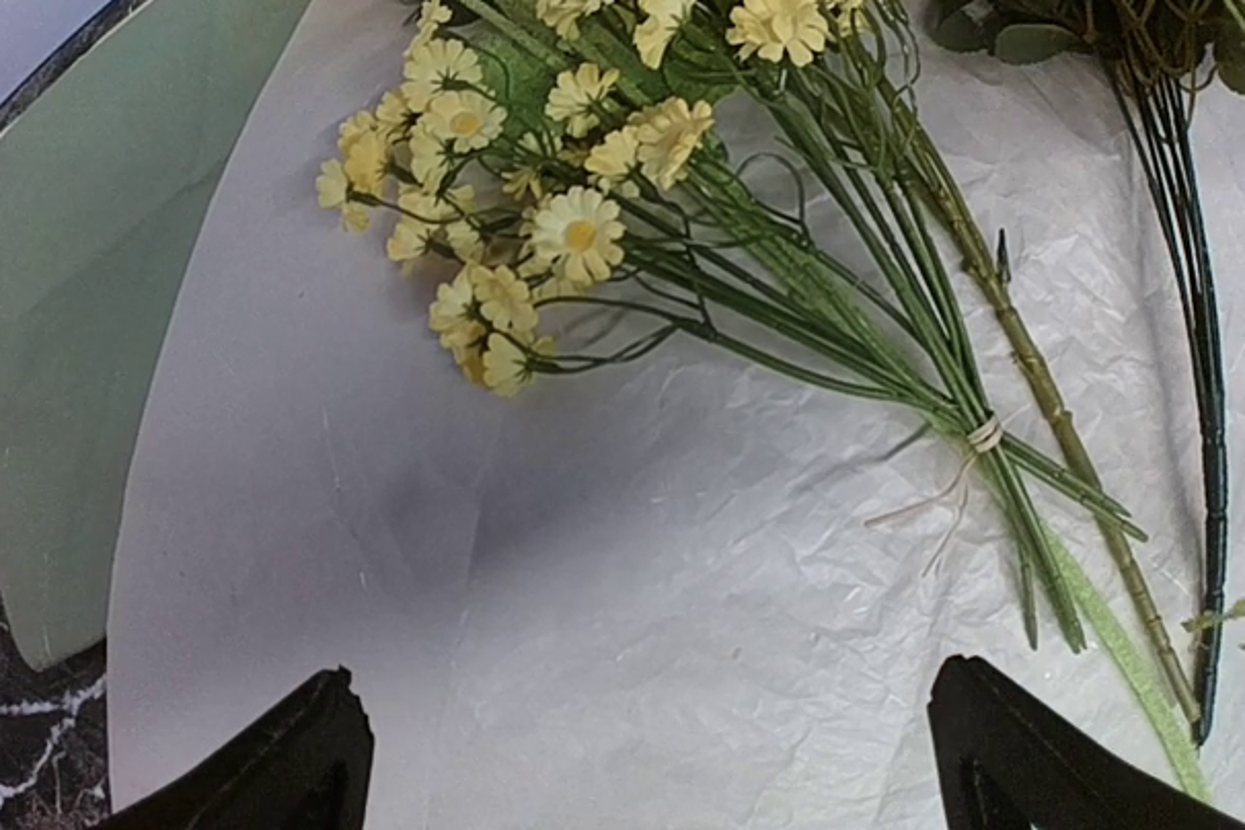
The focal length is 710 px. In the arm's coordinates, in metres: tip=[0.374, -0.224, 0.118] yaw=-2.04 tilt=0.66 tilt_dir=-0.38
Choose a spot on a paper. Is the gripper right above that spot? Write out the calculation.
Paper: pixel (609, 598)
Spot straight below the gripper: (674, 613)
Gap right in the picture ≈ -0.018 m
Gap up in the picture ≈ 0.004 m
Picture right, in the arm's axes = (cos(yaw), sin(yaw)) = (cos(-2.04), sin(-2.04)) = (-0.452, -0.892)
Picture up, in the arm's axes = (-sin(yaw), cos(yaw)) = (0.892, -0.452)
Move = gap right * picture right + gap up * picture up = -0.018 * (-0.452, -0.892) + 0.004 * (0.892, -0.452) = (0.012, 0.014) m
New position = tip + move = (0.374, -0.224) + (0.012, 0.014) = (0.386, -0.210) m
Length of the move = sqrt(0.012^2 + 0.014^2) = 0.018 m
Lined up (within 0.02 m)? 0.018 < 0.02, so yes
